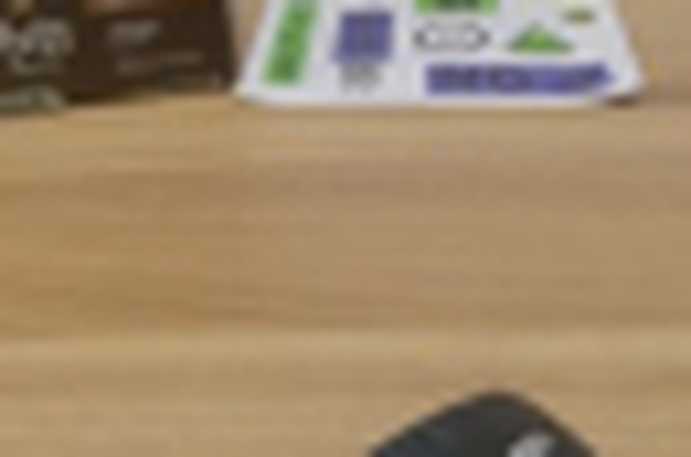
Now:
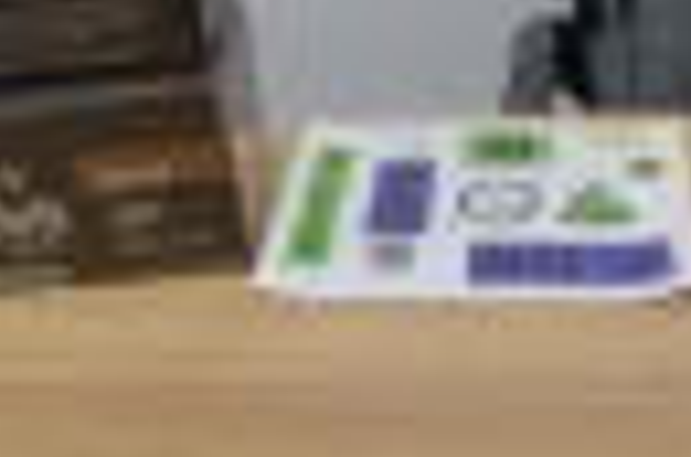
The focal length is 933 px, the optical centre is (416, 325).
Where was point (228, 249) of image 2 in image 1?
[213, 69]
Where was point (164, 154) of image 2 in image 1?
out of view
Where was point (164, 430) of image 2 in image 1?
[164, 205]
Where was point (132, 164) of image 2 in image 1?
out of view
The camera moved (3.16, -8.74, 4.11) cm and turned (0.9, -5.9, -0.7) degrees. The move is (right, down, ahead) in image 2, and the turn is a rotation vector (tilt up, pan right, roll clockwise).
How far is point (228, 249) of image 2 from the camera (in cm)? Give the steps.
In image 1: (213, 69)
Lens distortion: too large to triangulate
Estimated depth ≈ 41.3 cm
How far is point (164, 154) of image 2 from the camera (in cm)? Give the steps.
In image 1: out of view, so can't triangulate
Estimated depth ≈ 37.7 cm
